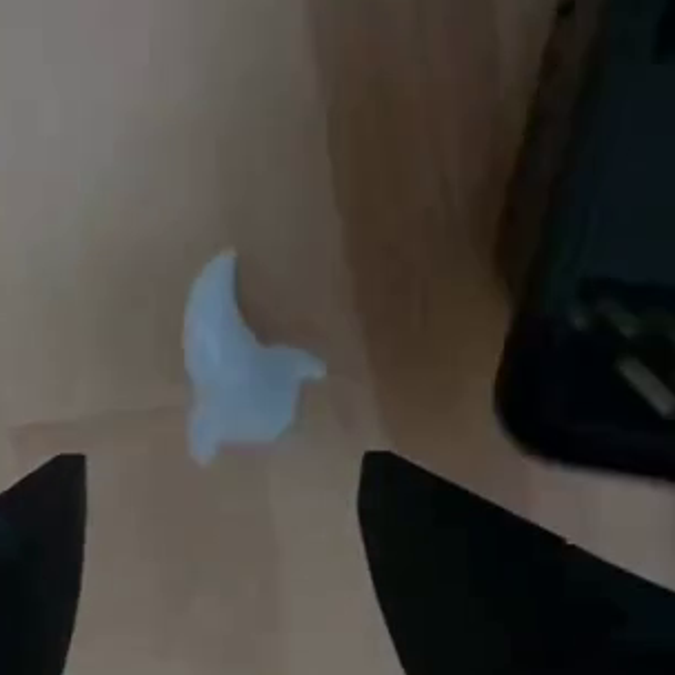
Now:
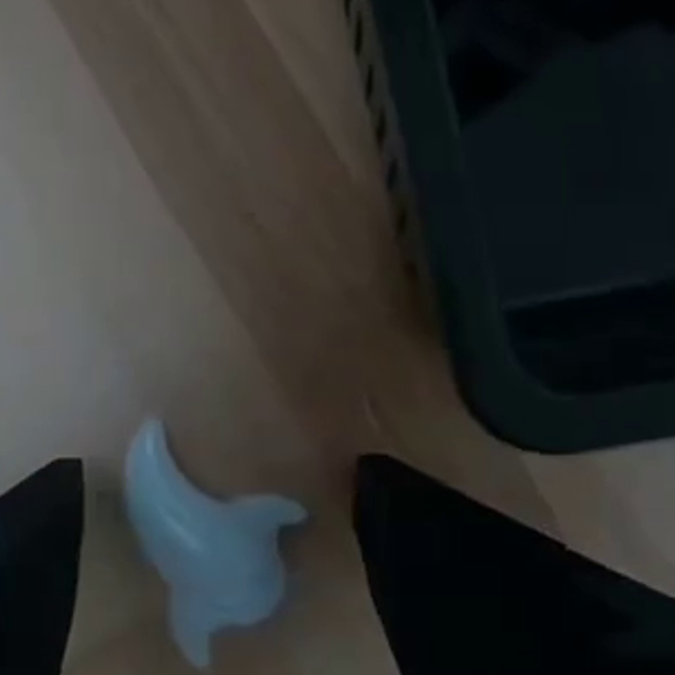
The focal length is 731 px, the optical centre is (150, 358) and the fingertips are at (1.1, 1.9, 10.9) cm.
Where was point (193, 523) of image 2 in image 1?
[233, 351]
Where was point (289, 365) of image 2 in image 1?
[363, 249]
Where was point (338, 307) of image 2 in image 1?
[429, 194]
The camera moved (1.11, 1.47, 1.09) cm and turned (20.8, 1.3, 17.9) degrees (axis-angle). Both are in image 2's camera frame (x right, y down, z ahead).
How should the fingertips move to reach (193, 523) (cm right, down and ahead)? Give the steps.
In image 1: (233, 351)
Lens distortion: small
Corrected for the turn = (233, 351) rotated by (-20.8, -1.3, -17.9) degrees = (257, 598)
Shift in y = 598 − 523 = 75 px
Pixels from centre = 598 − 358 = 240 px
Depth = (focal length × move down − pixels from centre × move ahead) ÷ shift = (731 × 1.47 − 240 × 1.09) ÷ 75 = (1074.57 − 261.6) ÷ 75 = 812.97 ÷ 75 = 10.8 cm
Right of the camera = (x − centre x) × depth ÷ focal length = (193 − 150) × 10.8 ÷ 731 = 0.6 cm
Down from the camera = (y − centre y) × depth ÷ focal length = (523 − 358) × 10.8 ÷ 731 = 2.4 cm
From the fingertips = (right, down, depth) − fingertips = (0.6, 2.4, 10.8) − (1.1, 1.9, 10.9) = (-0.5, 0.5, -0.1) cm
Between the fingers? yes
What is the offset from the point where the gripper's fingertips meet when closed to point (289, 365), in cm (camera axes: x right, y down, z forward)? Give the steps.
In image 1: (363, 249)
Lens distortion: small
Corrected for the turn = (363, 249) rotated by (-20.8, -1.3, -17.9) degrees = (342, 455)
Shift in y = 455 − 365 = 90 px
Pixels from centre = 455 − 358 = 97 px
Depth = (focal length × move down − pixels from centre × move ahead) ÷ shift = (731 × 1.47 − 97 × 1.09) ÷ 90 = (1074.57 − 105.73) ÷ 90 = 968.84 ÷ 90 = 10.8 cm
Right of the camera = (x − centre x) × depth ÷ focal length = (289 − 150) × 10.8 ÷ 731 = 2.1 cm
Down from the camera = (y − centre y) × depth ÷ focal length = (365 − 358) × 10.8 ÷ 731 = 0.1 cm
From the fingertips = (right, down, depth) − fingertips = (2.1, 0.1, 10.8) − (1.1, 1.9, 10.9) = (1.0, -1.8, -0.1) cm
Between the fingers? maybe
